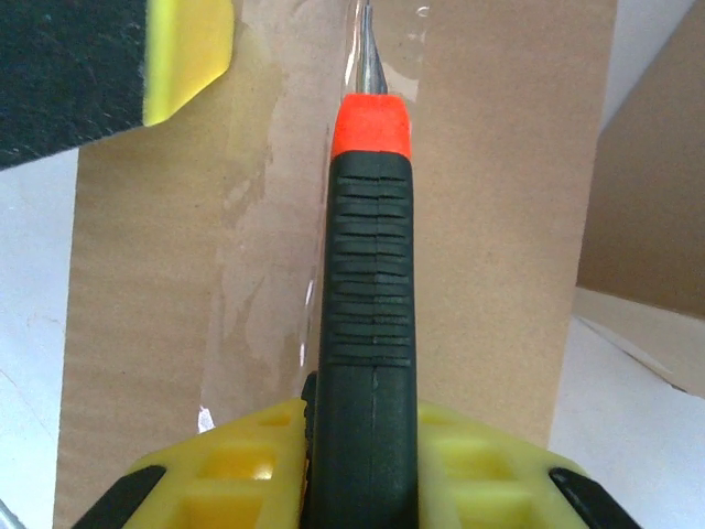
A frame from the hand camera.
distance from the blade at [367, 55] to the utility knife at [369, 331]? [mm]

70

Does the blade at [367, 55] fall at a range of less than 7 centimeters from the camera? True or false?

false

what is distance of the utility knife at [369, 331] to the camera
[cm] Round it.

6

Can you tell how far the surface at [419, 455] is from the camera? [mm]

67

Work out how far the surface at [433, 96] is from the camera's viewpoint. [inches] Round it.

4

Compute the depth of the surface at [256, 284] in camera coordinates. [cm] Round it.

11

